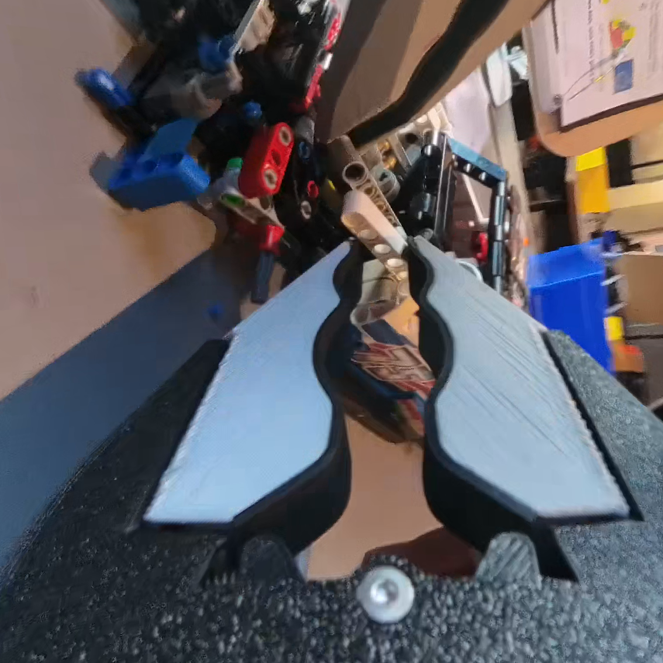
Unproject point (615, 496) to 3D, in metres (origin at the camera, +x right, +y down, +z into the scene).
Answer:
(0.040, 0.023, 0.064)

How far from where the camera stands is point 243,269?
0.152 m

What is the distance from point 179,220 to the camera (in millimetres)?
132

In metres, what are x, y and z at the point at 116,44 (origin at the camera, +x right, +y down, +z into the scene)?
(-0.052, -0.071, 0.117)

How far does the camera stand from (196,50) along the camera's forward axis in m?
0.115

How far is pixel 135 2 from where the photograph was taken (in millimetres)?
111

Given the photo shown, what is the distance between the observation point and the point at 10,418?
0.098 m

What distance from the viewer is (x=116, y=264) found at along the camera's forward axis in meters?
0.116

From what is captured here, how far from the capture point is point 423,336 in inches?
4.38

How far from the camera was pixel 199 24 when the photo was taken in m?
0.120

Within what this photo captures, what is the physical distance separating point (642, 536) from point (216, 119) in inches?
5.06

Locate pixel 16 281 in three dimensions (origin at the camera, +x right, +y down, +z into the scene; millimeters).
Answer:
(-59, -11, 99)

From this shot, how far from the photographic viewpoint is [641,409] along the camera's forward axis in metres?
0.075

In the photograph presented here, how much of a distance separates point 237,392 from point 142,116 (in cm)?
7.4
